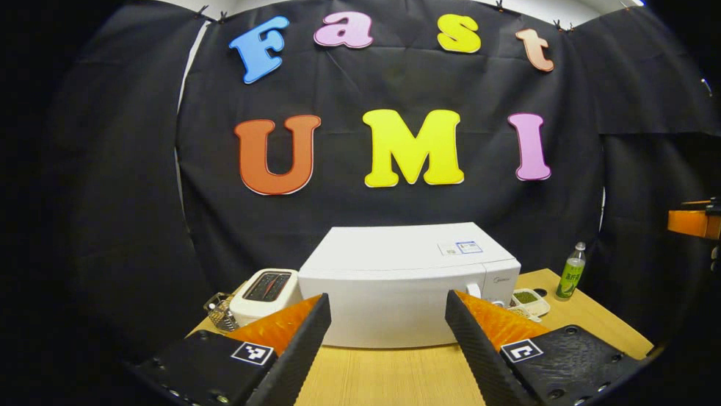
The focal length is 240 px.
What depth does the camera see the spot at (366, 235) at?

Maybe 21.0 in.

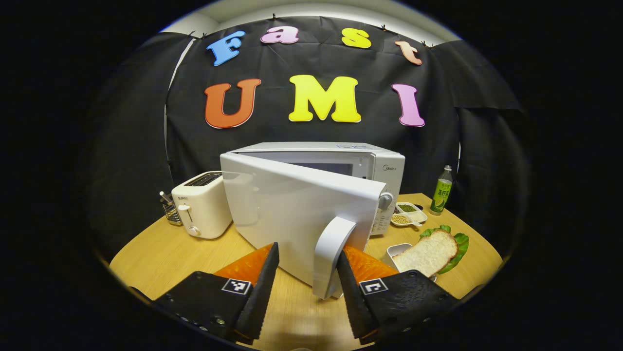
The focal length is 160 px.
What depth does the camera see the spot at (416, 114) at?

Maybe 24.6 in.

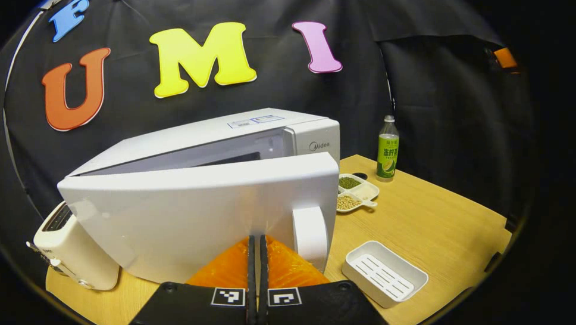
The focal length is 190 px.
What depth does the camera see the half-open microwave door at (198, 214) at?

Maybe 4.8 in.

